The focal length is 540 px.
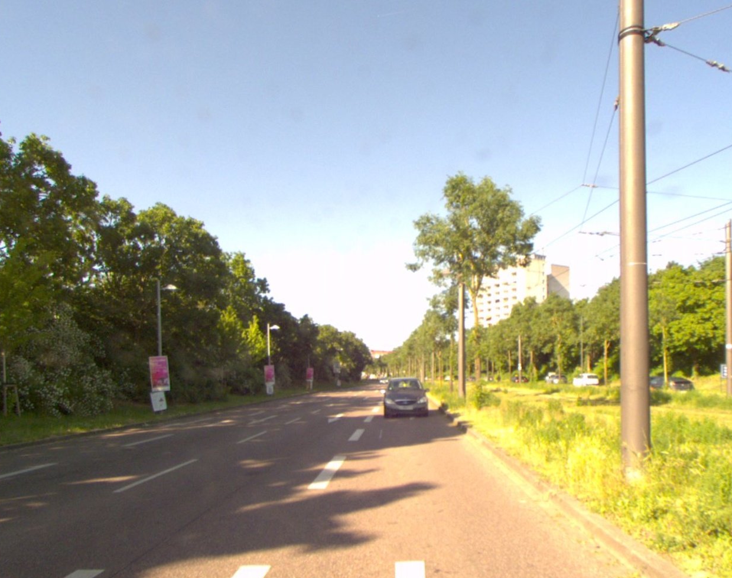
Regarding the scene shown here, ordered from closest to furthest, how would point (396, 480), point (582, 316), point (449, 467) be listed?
point (396, 480)
point (449, 467)
point (582, 316)

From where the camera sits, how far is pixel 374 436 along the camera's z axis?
15.0 meters

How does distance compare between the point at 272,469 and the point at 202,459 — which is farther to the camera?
the point at 202,459

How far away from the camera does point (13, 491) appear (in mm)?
8617

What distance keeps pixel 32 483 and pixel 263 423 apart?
1167cm

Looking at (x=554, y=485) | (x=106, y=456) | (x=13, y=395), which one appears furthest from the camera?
(x=13, y=395)

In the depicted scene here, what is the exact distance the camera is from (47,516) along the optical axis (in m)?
6.86

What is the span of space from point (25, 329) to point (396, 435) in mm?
14141

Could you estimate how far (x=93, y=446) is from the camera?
48.8 ft

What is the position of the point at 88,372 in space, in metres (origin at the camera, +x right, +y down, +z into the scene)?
(-13.58, 4.20, 26.54)

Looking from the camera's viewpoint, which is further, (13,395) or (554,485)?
(13,395)

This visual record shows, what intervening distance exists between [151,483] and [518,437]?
7.06 m

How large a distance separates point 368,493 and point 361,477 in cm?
132

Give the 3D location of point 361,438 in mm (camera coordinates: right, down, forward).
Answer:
(-113, 4196, 14571)

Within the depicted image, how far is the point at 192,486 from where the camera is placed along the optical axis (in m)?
8.49

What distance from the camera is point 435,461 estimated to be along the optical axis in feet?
32.9

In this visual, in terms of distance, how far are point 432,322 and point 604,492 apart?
32.4m

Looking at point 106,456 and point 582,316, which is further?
point 582,316

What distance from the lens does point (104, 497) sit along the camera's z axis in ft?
25.7

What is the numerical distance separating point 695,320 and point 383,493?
4828cm

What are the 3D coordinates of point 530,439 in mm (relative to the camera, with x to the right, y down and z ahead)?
(3110, 2839, 9712)

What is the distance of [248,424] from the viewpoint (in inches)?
811

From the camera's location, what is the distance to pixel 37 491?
339 inches
